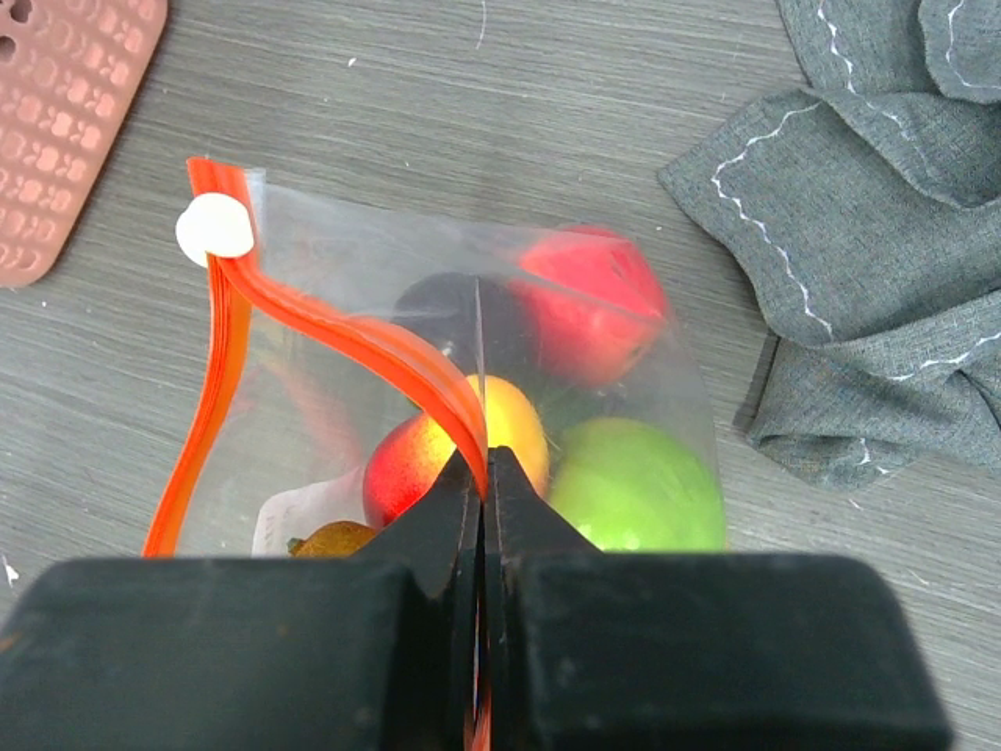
Is the red fruit at (596,332) small enough across to fit a 3 centimetres opening? True or false? False
